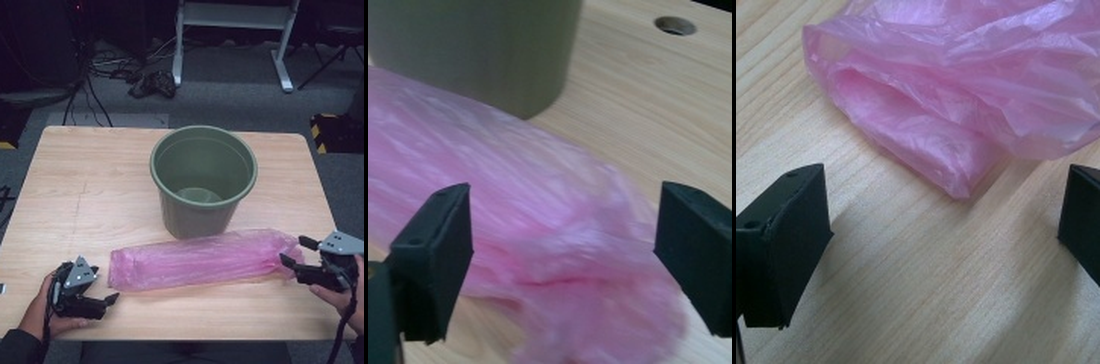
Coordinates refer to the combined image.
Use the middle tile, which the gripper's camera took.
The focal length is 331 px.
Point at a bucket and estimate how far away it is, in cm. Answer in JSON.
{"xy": [467, 46], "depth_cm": 21.4}
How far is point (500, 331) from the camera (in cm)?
16.4
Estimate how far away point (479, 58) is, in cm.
22.0
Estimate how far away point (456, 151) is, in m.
0.227
